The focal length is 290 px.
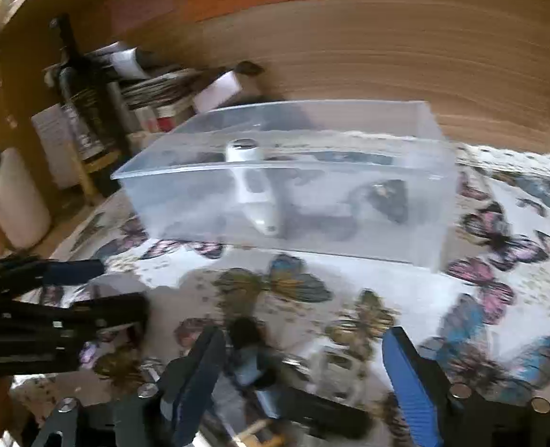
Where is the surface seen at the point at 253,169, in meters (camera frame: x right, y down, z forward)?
(-0.013, -0.033, 0.180)

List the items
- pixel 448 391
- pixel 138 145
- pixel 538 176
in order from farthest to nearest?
pixel 138 145
pixel 538 176
pixel 448 391

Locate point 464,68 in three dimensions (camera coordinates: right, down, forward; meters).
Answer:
(0.235, -0.212, 0.285)

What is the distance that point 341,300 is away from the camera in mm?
172

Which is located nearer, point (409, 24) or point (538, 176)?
point (538, 176)

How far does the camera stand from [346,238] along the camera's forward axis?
0.624 ft

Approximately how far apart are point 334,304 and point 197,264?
0.111m

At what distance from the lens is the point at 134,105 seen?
0.353 m

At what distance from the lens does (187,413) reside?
66 millimetres

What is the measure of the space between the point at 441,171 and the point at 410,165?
0.168 meters

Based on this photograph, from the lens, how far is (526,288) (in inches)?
5.69

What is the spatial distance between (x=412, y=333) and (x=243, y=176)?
0.458 feet

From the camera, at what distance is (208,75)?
1.151 ft

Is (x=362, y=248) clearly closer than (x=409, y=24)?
Yes

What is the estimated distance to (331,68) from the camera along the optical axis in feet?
1.179

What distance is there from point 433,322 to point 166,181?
0.673 ft

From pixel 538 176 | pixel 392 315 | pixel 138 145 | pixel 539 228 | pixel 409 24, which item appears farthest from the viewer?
pixel 138 145

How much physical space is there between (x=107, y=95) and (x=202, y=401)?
40.3 centimetres

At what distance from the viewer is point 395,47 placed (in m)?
0.309

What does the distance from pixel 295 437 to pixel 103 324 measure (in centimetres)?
11.8

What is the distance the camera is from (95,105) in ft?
1.020

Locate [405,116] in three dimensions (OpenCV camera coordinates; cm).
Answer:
(13.0, -11.3, 26.7)

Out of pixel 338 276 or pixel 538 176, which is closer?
pixel 338 276
